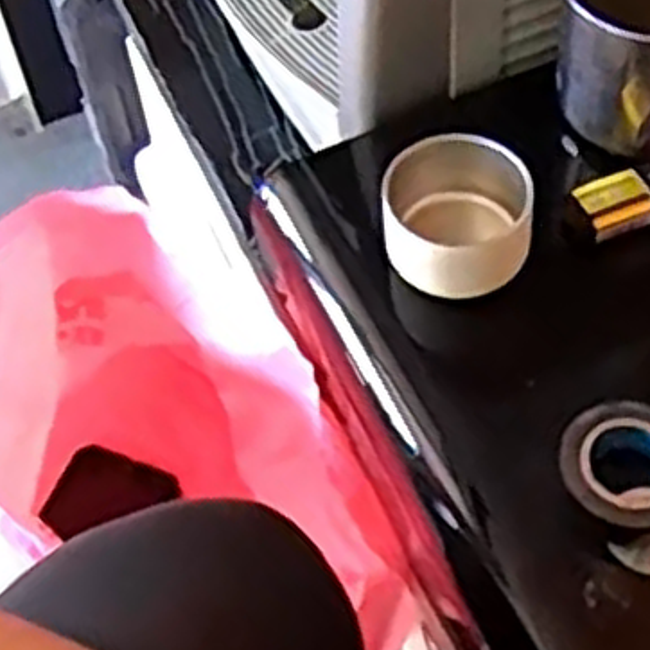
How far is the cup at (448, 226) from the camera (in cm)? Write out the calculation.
Edges: (457, 132), (457, 301)
Real size ≈ 7.8 cm
Size in pixels = 301 - 132 = 169 px
Focal length ≈ 1200 px
Distance from the camera = focal length × real size / size in pixels = 1200 × 7.8 / 169 = 55.4 cm
